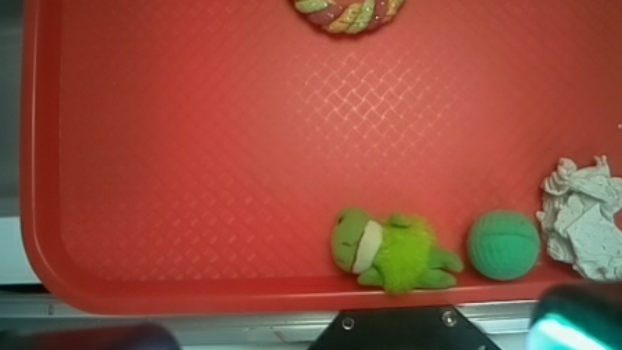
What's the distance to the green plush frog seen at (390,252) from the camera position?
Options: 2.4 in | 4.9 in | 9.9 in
9.9 in
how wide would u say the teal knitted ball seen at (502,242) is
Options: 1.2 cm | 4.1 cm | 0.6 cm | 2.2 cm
4.1 cm
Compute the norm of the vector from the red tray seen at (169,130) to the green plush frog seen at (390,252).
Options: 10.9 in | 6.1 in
6.1 in
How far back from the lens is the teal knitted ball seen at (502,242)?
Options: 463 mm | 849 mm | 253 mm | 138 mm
253 mm
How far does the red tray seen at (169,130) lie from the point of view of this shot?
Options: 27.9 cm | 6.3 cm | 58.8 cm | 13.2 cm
27.9 cm
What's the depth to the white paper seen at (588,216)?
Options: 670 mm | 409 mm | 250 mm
250 mm
